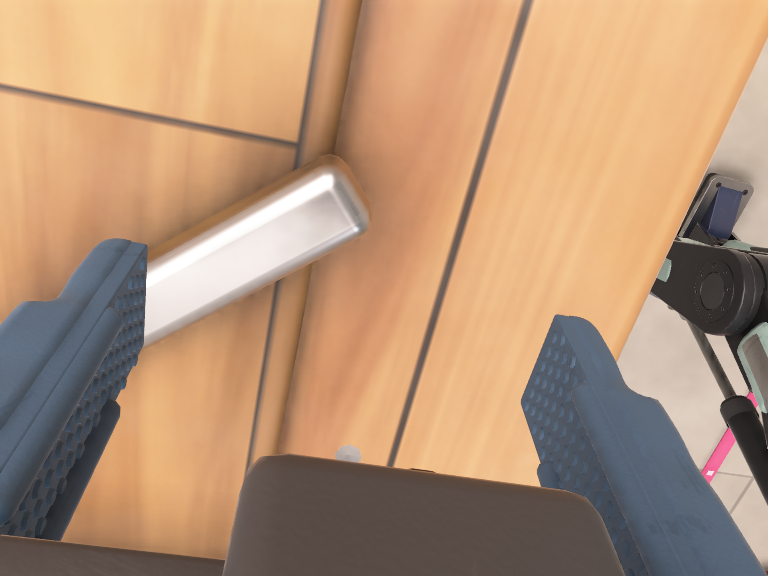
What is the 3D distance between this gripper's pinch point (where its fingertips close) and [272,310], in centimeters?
5.9

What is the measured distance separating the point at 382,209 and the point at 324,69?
0.050 metres

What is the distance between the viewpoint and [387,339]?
23.2 cm

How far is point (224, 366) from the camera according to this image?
220 millimetres

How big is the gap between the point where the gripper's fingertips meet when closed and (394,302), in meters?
0.068

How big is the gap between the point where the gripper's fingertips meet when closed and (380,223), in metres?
0.061

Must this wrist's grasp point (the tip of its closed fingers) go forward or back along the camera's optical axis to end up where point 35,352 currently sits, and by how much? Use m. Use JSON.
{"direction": "back", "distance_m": 0.053}

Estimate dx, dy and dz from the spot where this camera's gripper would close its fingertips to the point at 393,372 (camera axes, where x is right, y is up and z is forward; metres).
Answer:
(0.012, -0.021, 0.081)

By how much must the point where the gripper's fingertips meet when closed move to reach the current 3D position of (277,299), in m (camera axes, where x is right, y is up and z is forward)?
(-0.026, 0.006, 0.051)

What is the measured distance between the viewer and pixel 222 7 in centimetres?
16.7

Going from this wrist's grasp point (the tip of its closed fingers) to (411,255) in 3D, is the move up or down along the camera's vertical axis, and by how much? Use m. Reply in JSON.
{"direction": "up", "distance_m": 0.021}

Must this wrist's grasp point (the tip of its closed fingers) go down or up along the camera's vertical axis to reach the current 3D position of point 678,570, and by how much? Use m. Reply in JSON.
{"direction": "down", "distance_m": 0.031}

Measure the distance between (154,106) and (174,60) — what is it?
0.046 ft

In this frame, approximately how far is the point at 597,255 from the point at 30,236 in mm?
179

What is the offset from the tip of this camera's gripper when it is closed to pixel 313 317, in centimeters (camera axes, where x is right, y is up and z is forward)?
(-1.6, 0.0, 6.8)

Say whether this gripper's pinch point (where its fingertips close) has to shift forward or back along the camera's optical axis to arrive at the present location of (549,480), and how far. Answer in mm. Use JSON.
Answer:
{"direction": "back", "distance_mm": 18}

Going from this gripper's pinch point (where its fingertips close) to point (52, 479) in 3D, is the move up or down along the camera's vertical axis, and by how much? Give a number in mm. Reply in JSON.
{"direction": "down", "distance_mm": 21}

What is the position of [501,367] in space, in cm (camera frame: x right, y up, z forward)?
(4.3, -2.9, 24.0)

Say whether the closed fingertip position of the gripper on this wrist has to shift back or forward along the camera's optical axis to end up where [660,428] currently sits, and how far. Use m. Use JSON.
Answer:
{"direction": "back", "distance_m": 0.034}

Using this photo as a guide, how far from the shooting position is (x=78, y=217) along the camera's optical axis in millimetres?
192
